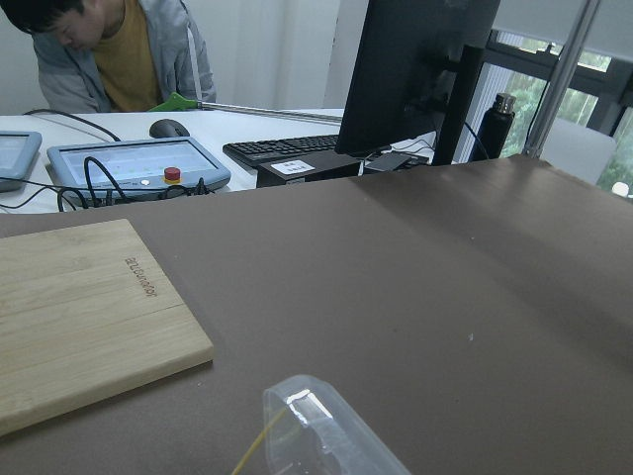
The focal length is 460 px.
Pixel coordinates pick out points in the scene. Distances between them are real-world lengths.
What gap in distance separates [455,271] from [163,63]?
1113 millimetres

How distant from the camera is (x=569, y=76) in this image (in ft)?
3.379

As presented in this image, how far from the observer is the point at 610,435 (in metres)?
0.412

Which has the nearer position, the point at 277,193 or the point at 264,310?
the point at 264,310

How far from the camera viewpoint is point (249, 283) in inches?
20.14

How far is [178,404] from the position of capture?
363 millimetres

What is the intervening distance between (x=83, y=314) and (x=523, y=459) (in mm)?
392

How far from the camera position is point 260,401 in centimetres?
37.9

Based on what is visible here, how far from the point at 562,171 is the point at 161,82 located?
112.9 cm

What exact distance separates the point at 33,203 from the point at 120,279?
41.8 cm

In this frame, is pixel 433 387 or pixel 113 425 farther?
pixel 433 387

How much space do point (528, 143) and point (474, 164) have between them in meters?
0.209

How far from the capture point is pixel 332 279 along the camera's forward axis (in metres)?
0.547

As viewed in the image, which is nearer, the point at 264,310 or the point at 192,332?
the point at 192,332

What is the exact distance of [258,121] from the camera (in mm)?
1355

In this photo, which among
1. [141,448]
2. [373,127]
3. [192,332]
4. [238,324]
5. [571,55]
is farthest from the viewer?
[571,55]

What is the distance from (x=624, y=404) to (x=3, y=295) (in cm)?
59.3

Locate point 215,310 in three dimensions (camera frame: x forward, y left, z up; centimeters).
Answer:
(46.5, 10.3, -7.1)

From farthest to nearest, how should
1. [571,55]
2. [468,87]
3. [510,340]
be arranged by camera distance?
[571,55] → [468,87] → [510,340]

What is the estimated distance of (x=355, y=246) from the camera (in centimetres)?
62.4

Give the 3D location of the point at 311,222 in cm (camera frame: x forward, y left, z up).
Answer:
(66.0, 0.8, 2.6)

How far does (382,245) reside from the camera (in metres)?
0.636

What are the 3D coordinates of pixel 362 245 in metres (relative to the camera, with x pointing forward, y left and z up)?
(0.627, -0.062, -0.008)
